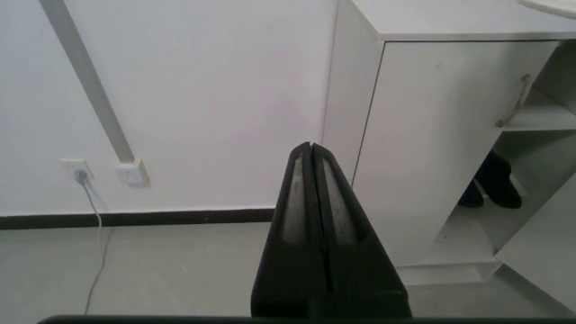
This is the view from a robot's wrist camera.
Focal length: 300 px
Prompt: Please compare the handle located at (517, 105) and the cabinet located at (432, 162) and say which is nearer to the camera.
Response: handle

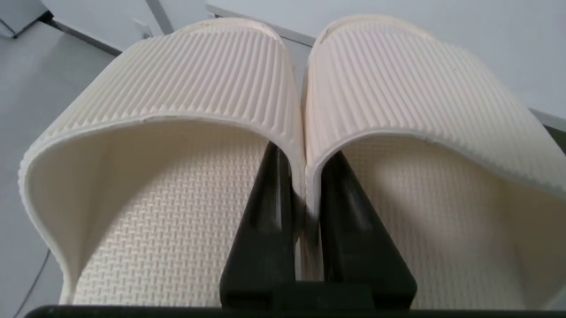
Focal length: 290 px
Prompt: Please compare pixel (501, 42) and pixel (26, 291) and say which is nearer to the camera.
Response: pixel (501, 42)

